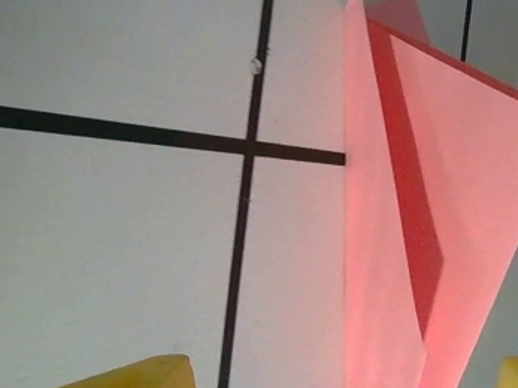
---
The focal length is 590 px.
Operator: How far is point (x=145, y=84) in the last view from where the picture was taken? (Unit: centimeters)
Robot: 13.3
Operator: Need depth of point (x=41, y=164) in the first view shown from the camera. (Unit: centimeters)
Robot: 12.2
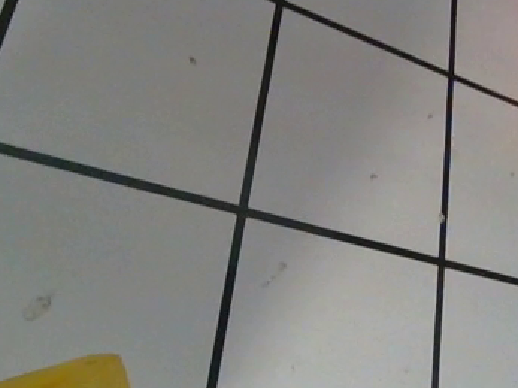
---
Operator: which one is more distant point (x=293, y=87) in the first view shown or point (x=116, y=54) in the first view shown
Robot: point (x=293, y=87) in the first view shown
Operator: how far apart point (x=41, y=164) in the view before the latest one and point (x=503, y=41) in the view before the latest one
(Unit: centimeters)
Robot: 19.4
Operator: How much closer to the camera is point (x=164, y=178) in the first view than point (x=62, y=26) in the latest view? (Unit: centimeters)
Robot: 8.6
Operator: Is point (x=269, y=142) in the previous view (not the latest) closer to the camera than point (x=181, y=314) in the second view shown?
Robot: Yep.
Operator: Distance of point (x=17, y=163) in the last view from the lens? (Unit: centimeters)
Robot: 20.9
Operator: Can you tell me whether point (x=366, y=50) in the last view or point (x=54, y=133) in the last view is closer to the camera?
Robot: point (x=54, y=133) in the last view
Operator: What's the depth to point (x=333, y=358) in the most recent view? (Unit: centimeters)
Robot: 23.7
